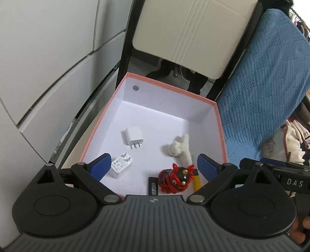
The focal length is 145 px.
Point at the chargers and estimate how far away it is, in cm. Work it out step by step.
Pixel: (134, 136)
Opposite edges: (132, 127), (137, 147)
Apparent size = √((137 − 132)² + (147 − 127)²) = 21 px
Physical size ≈ 6.2 cm
Distance from the camera = focal length × physical size ÷ apparent size = 145 × 6.2 ÷ 21 = 42.8 cm
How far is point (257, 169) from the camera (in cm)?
7.7
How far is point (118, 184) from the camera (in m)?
0.336
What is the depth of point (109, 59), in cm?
67.5
